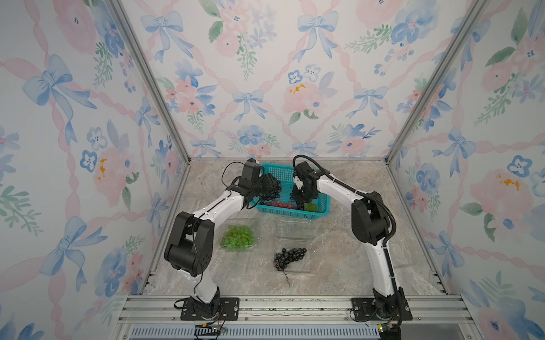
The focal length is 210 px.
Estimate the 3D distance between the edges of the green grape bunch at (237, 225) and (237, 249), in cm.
9.7
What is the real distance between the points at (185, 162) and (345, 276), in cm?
102.9
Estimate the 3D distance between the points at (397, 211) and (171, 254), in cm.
98.7
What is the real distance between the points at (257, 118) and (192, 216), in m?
0.689
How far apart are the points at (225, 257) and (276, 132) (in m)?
0.661
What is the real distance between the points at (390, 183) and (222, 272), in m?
0.937
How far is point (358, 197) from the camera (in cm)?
61.9
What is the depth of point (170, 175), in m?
1.105
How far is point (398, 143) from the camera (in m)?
1.148
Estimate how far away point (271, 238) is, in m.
0.925
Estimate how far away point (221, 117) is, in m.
1.057
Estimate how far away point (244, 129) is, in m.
1.110
